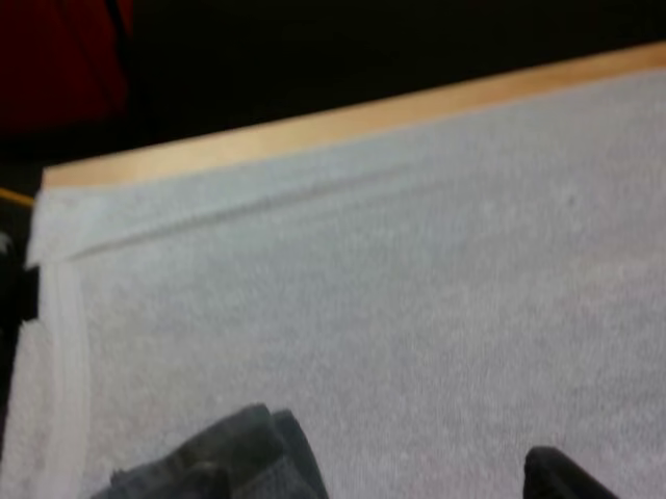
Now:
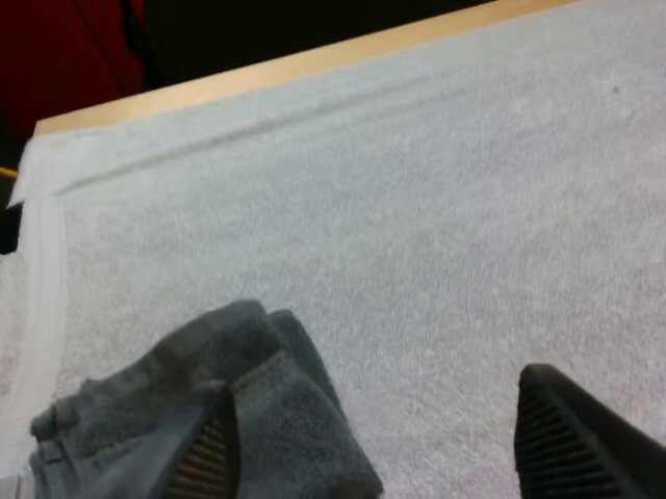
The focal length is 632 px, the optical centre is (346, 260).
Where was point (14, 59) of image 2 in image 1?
out of view
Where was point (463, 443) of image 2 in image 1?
out of view
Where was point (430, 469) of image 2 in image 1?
out of view
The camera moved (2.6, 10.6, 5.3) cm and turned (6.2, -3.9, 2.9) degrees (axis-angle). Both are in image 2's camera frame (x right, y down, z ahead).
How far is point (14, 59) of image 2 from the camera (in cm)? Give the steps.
Same point in image 1: out of view, so can't triangulate
Estimated depth ≈ 98.1 cm
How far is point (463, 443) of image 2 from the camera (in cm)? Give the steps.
Same point in image 1: out of view, so can't triangulate
Estimated depth ≈ 26.1 cm
